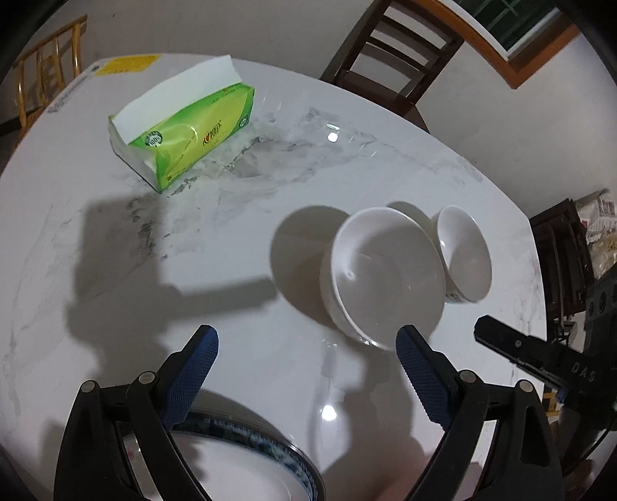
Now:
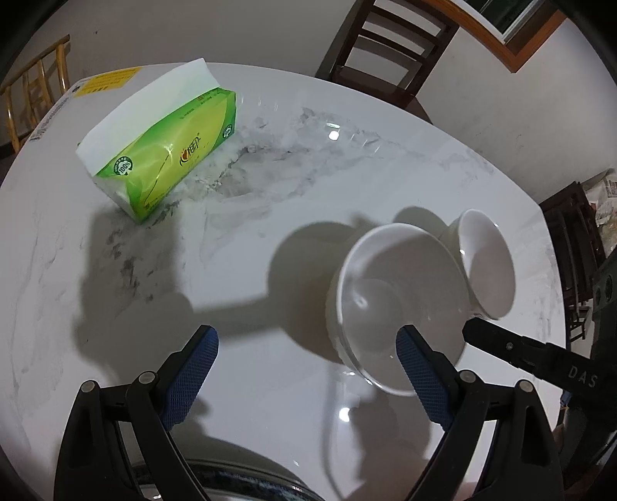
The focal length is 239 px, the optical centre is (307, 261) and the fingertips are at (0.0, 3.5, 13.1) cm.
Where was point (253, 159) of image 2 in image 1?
[263, 148]
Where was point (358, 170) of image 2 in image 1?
[354, 166]
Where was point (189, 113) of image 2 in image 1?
[215, 101]
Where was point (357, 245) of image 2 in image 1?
[347, 222]
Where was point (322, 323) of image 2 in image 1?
[317, 292]
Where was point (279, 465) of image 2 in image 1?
[272, 425]
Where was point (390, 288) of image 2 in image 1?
[375, 264]
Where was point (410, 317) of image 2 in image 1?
[394, 291]
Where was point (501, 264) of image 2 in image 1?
[478, 257]
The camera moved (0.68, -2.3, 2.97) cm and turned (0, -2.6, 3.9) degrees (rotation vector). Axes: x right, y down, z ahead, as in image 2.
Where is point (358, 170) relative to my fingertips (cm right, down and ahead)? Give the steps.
Match in image 1: (354, 166)
Lens distortion: small
Corrected for the turn = (354, 166) rotated by (0, 2.6, -3.9) degrees = (359, 162)
Disparity in y = 162 - 170 = -8 px, too small to triangulate
Estimated depth ≈ 24.5 cm
Right of the camera ≈ 5.6 cm
Down from the camera ≈ -10.1 cm
Offset = (right, down, depth) - fingertips = (5.6, -10.1, 24.5) - (0.0, 3.5, 13.1) = (5.6, -13.6, 11.4) cm
Between the fingers? no
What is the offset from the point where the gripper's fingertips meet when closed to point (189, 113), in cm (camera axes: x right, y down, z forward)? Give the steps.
Match in image 1: (215, 101)
Lens distortion: too large to triangulate
Estimated depth ≈ 14.2 cm
Right of the camera ≈ -9.2 cm
Down from the camera ≈ -11.6 cm
Offset = (right, down, depth) - fingertips = (-9.2, -11.6, 14.2) - (0.0, 3.5, 13.1) = (-9.2, -15.1, 1.1) cm
Between the fingers? no
